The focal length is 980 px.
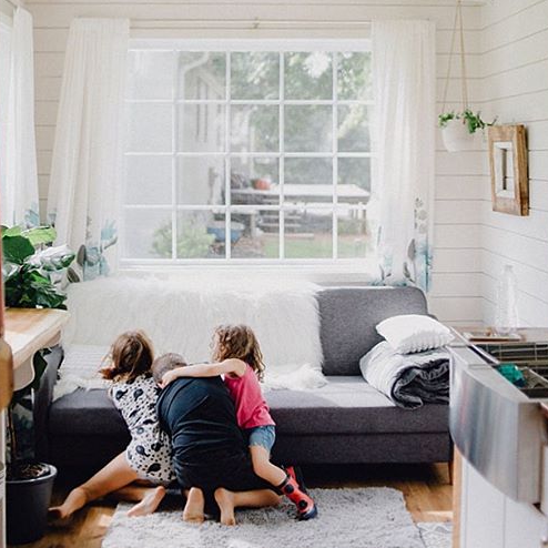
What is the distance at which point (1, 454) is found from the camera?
3.43 metres

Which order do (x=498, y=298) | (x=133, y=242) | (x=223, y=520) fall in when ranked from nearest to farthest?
(x=223, y=520) → (x=498, y=298) → (x=133, y=242)

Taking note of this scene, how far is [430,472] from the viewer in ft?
15.1

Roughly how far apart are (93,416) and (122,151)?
161cm

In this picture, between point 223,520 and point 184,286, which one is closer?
point 223,520

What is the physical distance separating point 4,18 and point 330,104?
1.79 m

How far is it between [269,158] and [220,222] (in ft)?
1.48

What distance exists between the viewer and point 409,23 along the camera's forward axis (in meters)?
5.20

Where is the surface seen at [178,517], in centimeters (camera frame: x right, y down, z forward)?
(-38, 97, 396)

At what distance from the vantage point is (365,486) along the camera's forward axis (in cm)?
437

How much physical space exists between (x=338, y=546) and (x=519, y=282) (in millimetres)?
1702

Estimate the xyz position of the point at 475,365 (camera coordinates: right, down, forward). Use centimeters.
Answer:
(53, 24, 259)

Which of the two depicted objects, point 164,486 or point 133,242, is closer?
point 164,486

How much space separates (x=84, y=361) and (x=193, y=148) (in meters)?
1.43

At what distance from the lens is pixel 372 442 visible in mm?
4349

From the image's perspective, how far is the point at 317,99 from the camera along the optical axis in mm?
5470

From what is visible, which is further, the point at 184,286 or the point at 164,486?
the point at 184,286

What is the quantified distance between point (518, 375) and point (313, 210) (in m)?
3.00

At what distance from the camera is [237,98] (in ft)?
17.9

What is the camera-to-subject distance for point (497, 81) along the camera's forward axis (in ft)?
16.5

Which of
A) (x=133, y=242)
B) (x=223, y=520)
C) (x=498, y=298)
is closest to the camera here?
(x=223, y=520)

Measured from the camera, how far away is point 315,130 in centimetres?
549

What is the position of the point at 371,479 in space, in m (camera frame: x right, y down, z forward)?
(0.44, 0.93, 4.48)
